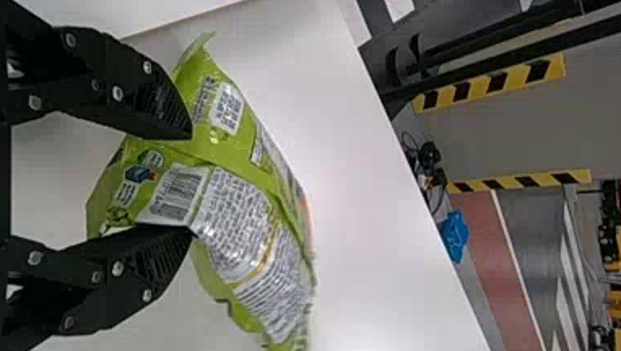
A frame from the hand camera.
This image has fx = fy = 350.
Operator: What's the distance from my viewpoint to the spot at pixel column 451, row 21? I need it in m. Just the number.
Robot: 2.994
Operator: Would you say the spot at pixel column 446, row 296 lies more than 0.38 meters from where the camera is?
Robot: Yes.
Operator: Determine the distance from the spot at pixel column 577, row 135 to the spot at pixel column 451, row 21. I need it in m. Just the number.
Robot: 1.605
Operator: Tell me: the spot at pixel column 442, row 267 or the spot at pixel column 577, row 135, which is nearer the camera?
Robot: spot at pixel column 442, row 267
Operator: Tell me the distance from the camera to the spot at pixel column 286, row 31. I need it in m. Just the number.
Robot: 0.403
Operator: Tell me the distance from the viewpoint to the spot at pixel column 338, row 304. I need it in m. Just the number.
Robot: 0.431
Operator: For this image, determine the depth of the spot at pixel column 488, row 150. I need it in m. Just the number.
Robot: 2.135
